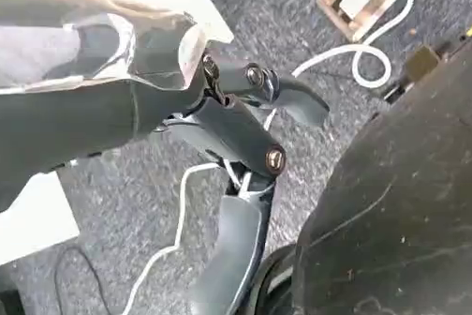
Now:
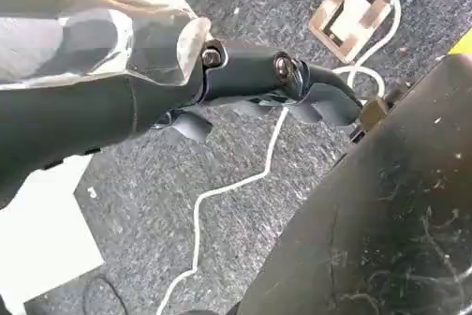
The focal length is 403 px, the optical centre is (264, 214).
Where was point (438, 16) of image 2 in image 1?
[453, 0]
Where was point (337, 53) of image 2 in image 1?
[345, 31]
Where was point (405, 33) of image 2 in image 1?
[417, 15]
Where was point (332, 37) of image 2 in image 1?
[341, 13]
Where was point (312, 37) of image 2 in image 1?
[319, 11]
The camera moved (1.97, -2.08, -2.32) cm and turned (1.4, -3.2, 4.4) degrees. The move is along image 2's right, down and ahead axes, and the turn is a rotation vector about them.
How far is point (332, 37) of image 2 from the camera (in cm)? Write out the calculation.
In image 1: (341, 13)
Lens distortion: small
Without the rotation = (341, 13) rotated by (-1.4, 3.2, -4.4) degrees = (348, 17)
Shift in y = 17 - 37 = -20 px
Pixels from centre = 17 - 214 = -197 px
Depth = (focal length * move down - pixels from centre * move ahead) / shift = (403 * (-2.08) - (-197) * (-2.32)) / (-20) = (-838.24 - 457.04) / (-20) = -1295.28 / (-20) = 64.8 cm
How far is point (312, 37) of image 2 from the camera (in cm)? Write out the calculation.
In image 1: (319, 11)
Lens distortion: small
Without the rotation = (319, 11) rotated by (-1.4, 3.2, -4.4) degrees = (326, 17)
Shift in y = 17 - 37 = -20 px
Pixels from centre = 17 - 214 = -197 px
Depth = (focal length * move down - pixels from centre * move ahead) / shift = (403 * (-2.08) - (-197) * (-2.32)) / (-20) = (-838.24 - 457.04) / (-20) = -1295.28 / (-20) = 64.8 cm
